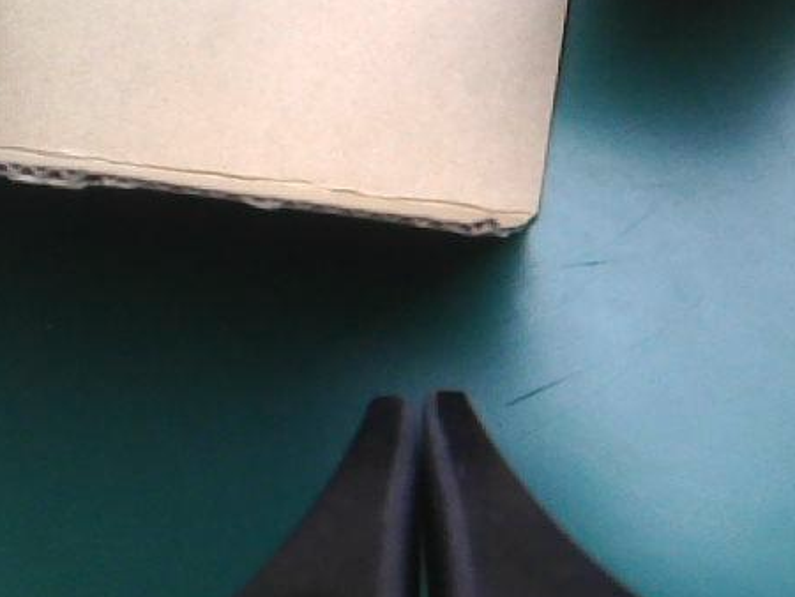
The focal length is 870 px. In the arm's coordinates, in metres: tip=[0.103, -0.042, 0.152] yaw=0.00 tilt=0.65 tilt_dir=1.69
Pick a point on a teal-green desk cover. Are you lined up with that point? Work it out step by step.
Teal-green desk cover: pixel (110, 387)
Going straight down, the gripper lands at: (455, 465)
Error right in the image ≈ -0.084 m
Error up in the image ≈ 0.022 m
Image right, in the arm's axes = (cos(yaw), sin(yaw)) = (cos(0.00), sin(0.00)) = (1.000, 0.000)
Image up, in the arm's axes = (-sin(yaw), cos(yaw)) = (0.000, 1.000)
Move = error right · image right + error up · image up = -0.084 · (1.000, 0.000) + 0.022 · (0.000, 1.000) = (-0.084, 0.022) m
Goal = tip + move = (0.103, -0.042) + (-0.084, 0.022) = (0.019, -0.020) m
Distance to move = √((-0.084)² + 0.022²) = 0.087 m
Lined up (within 0.02 m)? 0.087 ≥ 0.02, so no
